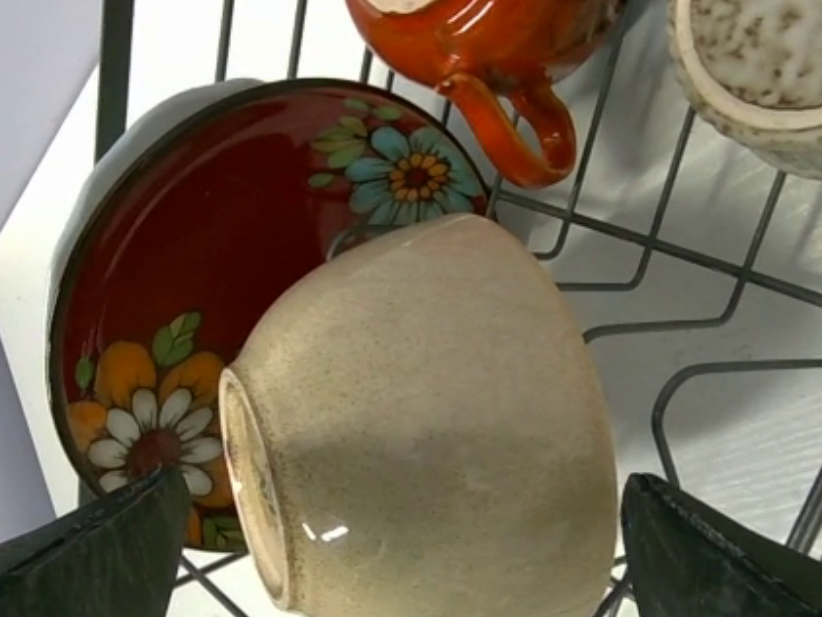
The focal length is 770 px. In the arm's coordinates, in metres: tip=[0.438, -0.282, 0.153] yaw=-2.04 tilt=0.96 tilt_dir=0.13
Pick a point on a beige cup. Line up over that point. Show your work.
Beige cup: at (416, 420)
Where the gripper would land: (402, 486)
Gap right in the picture ≈ 0.002 m
Gap up in the picture ≈ 0.013 m
Picture right, in the arm's axes = (cos(yaw), sin(yaw)) = (cos(-2.04), sin(-2.04)) = (-0.452, -0.892)
Picture up, in the arm's axes = (-sin(yaw), cos(yaw)) = (0.892, -0.452)
Move = gap right × picture right + gap up × picture up = 0.002 × (-0.452, -0.892) + 0.013 × (0.892, -0.452) = (0.011, -0.008) m
Goal = tip + move = (0.438, -0.282) + (0.011, -0.008) = (0.449, -0.290) m
Length of the move = √(0.011² + (-0.008)²) = 0.014 m
Lined up before moving (within 0.02 m)? 0.014 < 0.02, so yes
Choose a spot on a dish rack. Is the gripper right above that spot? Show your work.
Dish rack: at (801, 340)
Where the gripper would land: (402, 486)
Gap right in the picture ≈ 0.038 m
Gap up in the picture ≈ 0.025 m
Picture right, in the arm's axes = (cos(yaw), sin(yaw)) = (cos(-2.04), sin(-2.04)) = (-0.452, -0.892)
Picture up, in the arm's axes = (-sin(yaw), cos(yaw)) = (0.892, -0.452)
Move = gap right × picture right + gap up × picture up = 0.038 × (-0.452, -0.892) + 0.025 × (0.892, -0.452) = (0.005, -0.045) m
Goal = tip + move = (0.438, -0.282) + (0.005, -0.045) = (0.443, -0.327) m
Length of the move = √(0.005² + (-0.045)²) = 0.045 m
Lined up (within 0.02 m)? 0.045 ≥ 0.02, so no
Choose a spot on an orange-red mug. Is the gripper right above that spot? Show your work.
Orange-red mug: at (485, 10)
Where the gripper would land: (402, 486)
Gap right in the picture ≈ -0.024 m (measured in the arm's xy plane; from this camera angle, the point appears right of the landing spot)
Gap up in the picture ≈ 0.109 m
Picture right, in the arm's axes = (cos(yaw), sin(yaw)) = (cos(-2.04), sin(-2.04)) = (-0.452, -0.892)
Picture up, in the arm's axes = (-sin(yaw), cos(yaw)) = (0.892, -0.452)
Move = gap right × picture right + gap up × picture up = -0.024 × (-0.452, -0.892) + 0.109 × (0.892, -0.452) = (0.108, -0.028) m
Goal = tip + move = (0.438, -0.282) + (0.108, -0.028) = (0.546, -0.310) m
Length of the move = √(0.108² + (-0.028)²) = 0.112 m
Lined up (within 0.02 m)? 0.112 ≥ 0.02, so no
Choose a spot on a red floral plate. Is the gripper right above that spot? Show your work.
Red floral plate: at (237, 184)
Where the gripper would land: (402, 486)
Gap right in the picture ≈ -0.087 m
Gap up in the picture ≈ 0.067 m
Picture right, in the arm's axes = (cos(yaw), sin(yaw)) = (cos(-2.04), sin(-2.04)) = (-0.452, -0.892)
Picture up, in the arm's axes = (-sin(yaw), cos(yaw)) = (0.892, -0.452)
Move = gap right × picture right + gap up × picture up = -0.087 × (-0.452, -0.892) + 0.067 × (0.892, -0.452) = (0.099, 0.047) m
Goal = tip + move = (0.438, -0.282) + (0.099, 0.047) = (0.537, -0.235) m
Length of the move = √(0.099² + 0.047²) = 0.110 m
Lined up (within 0.02 m)? 0.110 ≥ 0.02, so no
